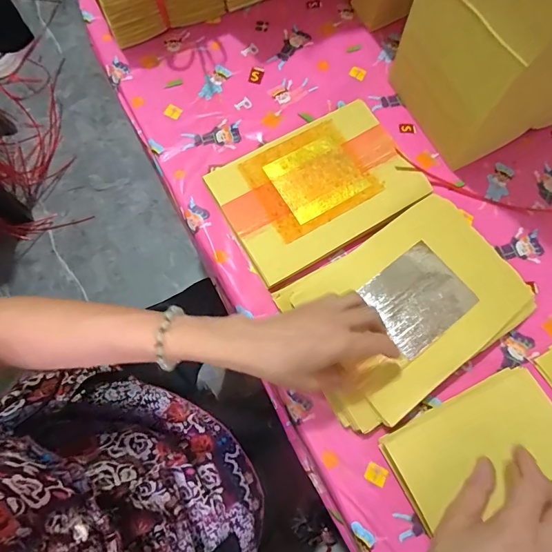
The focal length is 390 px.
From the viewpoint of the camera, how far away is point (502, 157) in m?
0.51

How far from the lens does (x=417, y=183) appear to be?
476mm

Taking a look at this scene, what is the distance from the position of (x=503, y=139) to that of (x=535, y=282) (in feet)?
0.61

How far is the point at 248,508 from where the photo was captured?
51.4 centimetres

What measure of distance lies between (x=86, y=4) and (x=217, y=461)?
67.3 cm

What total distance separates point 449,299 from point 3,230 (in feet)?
4.34

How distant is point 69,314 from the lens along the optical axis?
320 millimetres

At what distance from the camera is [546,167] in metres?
0.50

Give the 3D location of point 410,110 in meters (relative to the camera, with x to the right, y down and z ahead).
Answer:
(0.183, -0.224, 0.530)

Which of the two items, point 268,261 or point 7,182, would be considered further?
point 7,182

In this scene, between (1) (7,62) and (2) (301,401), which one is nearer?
(2) (301,401)

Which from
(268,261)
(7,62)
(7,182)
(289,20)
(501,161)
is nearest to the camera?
(268,261)

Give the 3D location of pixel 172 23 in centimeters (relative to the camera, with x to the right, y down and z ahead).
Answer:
(-14.5, -35.3, 54.4)

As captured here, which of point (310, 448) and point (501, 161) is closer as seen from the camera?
point (310, 448)

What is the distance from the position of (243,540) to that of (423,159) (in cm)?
54.3

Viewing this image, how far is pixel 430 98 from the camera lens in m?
0.49

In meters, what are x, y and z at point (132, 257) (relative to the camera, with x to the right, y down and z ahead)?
(-0.460, -0.061, 1.255)

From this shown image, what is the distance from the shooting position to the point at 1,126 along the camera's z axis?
1351 millimetres

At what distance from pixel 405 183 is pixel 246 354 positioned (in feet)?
0.98

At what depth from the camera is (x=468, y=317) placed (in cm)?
41.3

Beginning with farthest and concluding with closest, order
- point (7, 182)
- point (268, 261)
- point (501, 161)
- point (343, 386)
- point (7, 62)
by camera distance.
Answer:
point (7, 62)
point (7, 182)
point (501, 161)
point (268, 261)
point (343, 386)

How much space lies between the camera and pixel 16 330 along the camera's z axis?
305 millimetres

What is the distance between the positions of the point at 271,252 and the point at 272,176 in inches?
3.94
